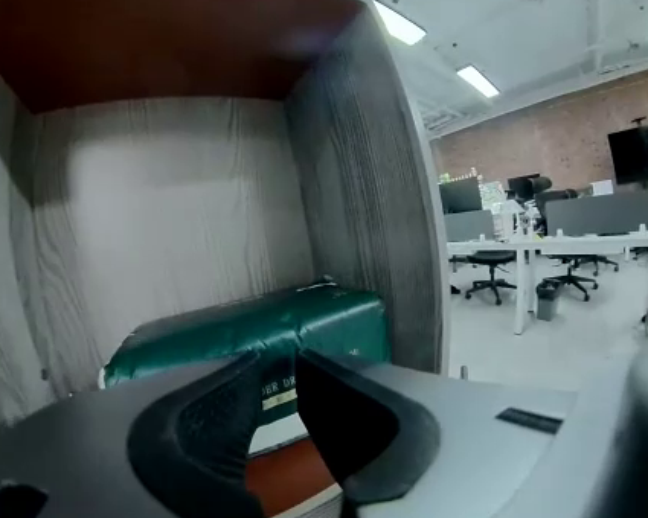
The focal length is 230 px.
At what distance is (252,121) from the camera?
19.1cm

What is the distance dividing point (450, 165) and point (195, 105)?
520.0 centimetres

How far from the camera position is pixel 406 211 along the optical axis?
143 mm

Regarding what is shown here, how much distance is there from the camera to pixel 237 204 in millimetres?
188

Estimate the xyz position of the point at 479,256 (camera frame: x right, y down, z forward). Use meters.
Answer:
(1.582, -0.002, 2.216)

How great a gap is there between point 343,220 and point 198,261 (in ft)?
0.409

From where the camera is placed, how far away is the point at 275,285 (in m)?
0.212

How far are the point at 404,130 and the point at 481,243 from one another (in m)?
2.052

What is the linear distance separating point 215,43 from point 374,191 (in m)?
0.155

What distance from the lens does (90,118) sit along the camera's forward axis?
104mm

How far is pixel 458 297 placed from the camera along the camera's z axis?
2.603 meters

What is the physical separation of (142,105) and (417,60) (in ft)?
10.699

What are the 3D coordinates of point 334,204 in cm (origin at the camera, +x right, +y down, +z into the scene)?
(1.0, -4.5, 19.2)

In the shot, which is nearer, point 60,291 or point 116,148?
point 60,291

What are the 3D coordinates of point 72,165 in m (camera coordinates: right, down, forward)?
(-0.188, -0.070, 0.101)

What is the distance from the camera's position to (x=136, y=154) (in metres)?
0.133

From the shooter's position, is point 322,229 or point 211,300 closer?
point 211,300

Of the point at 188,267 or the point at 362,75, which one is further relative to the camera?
the point at 188,267

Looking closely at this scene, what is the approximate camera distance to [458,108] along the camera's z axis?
3583 mm

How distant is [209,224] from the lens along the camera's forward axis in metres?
0.174

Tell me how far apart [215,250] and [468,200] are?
2.247 metres
